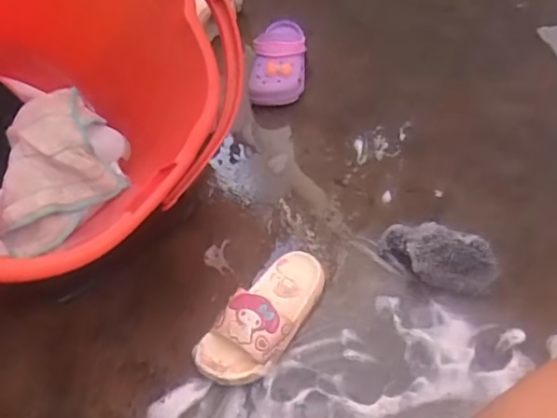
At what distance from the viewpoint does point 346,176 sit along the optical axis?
0.795 metres

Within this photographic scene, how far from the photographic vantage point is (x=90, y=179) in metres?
0.655

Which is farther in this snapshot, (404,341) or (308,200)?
(308,200)

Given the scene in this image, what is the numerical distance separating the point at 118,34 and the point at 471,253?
0.532m

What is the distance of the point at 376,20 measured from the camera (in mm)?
1053

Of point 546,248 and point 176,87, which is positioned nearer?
point 546,248

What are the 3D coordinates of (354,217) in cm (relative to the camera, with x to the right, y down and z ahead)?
(9.7, 1.1, 75.4)

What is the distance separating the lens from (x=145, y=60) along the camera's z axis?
0.826 m

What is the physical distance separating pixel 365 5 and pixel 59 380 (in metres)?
0.781

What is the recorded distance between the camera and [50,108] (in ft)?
2.156

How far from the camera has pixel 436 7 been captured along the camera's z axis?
1013 mm

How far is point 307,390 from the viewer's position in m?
0.636

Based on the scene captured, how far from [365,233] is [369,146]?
151mm

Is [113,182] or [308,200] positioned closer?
[113,182]

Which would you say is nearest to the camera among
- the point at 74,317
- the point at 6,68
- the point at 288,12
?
the point at 74,317

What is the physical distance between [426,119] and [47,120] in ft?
1.648

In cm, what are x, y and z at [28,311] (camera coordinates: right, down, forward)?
(-29.7, 12.2, 71.7)

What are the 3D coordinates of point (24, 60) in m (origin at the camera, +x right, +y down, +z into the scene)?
(-0.350, -0.206, 0.832)

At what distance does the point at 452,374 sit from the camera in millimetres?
624

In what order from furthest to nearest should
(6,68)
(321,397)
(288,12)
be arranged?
(288,12) > (6,68) > (321,397)

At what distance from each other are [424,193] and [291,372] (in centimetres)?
29.4

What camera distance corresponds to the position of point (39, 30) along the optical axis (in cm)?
79.4

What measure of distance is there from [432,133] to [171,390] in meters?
0.482
